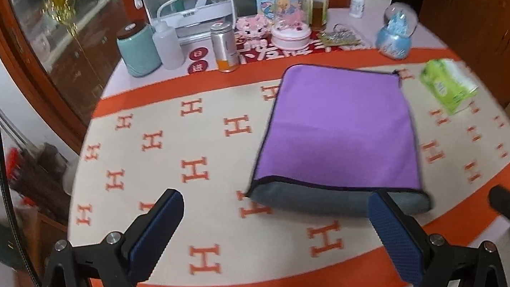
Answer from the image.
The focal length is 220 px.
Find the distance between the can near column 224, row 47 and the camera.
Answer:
about 0.452 metres
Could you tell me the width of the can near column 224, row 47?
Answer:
about 0.051 metres
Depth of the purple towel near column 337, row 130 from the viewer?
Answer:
about 0.386 metres
